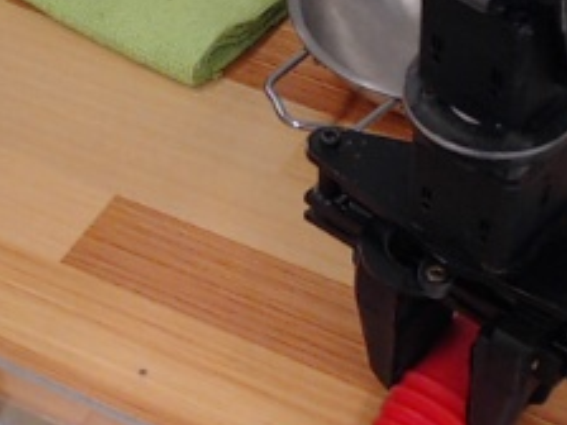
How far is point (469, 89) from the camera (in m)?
0.329
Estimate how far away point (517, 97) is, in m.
0.321
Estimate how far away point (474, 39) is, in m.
0.319
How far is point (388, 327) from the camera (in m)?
0.395
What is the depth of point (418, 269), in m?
0.389
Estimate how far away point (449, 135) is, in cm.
33.0
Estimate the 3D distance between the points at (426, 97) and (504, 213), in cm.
3.2
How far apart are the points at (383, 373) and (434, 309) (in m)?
0.022
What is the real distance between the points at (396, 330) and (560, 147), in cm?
8.5
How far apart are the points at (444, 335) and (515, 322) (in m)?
0.059
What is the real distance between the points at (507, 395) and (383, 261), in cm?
4.5
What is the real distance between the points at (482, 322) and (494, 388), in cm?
1.7
